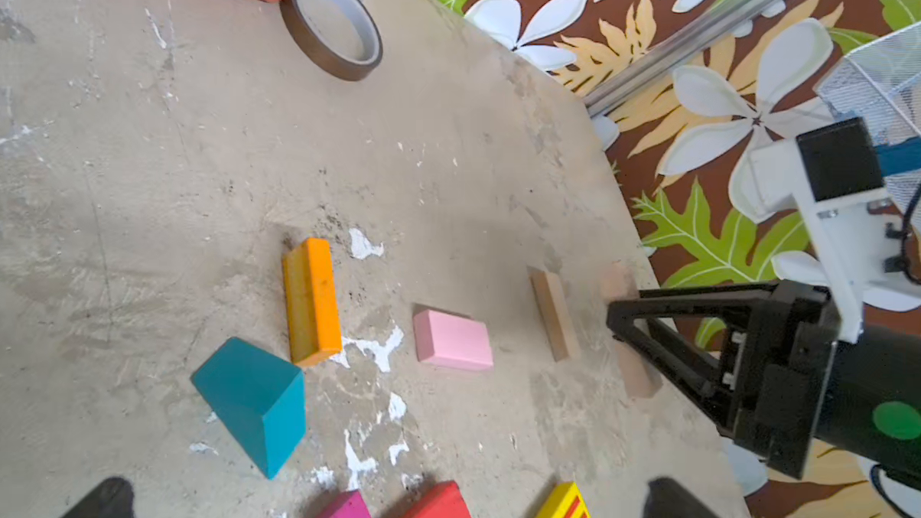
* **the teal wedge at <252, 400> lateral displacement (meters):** left by 0.057
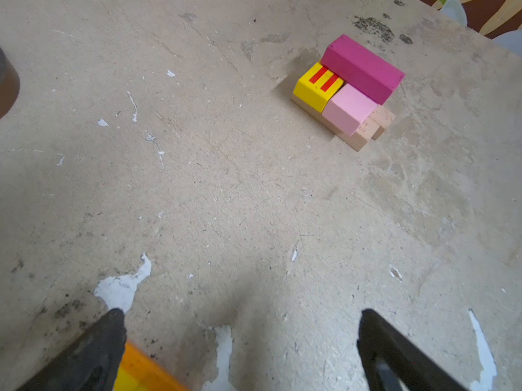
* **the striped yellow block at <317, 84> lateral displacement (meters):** right by 0.063
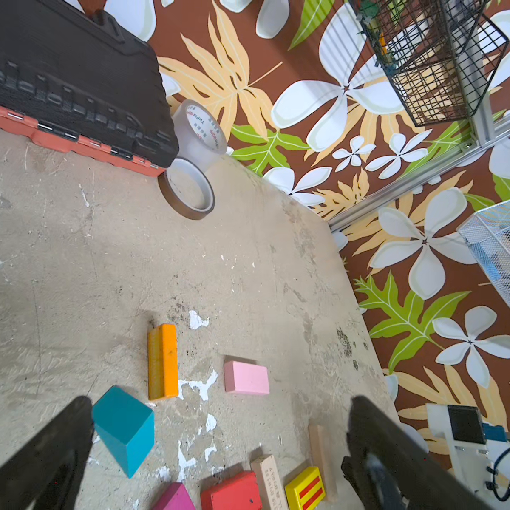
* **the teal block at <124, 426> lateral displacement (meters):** left by 0.069
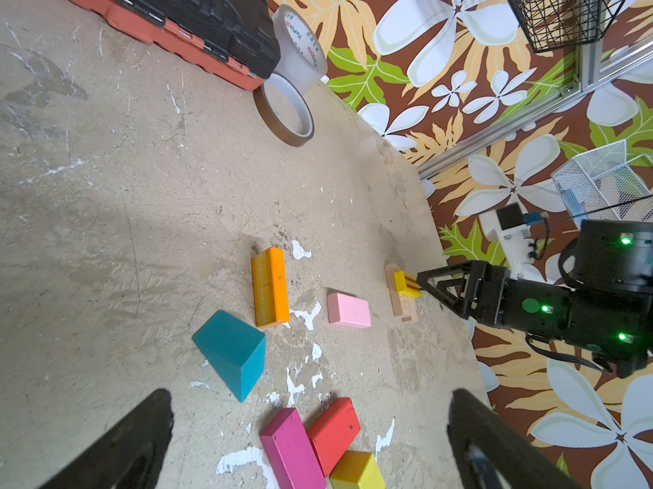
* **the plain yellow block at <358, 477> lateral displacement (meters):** right by 0.040
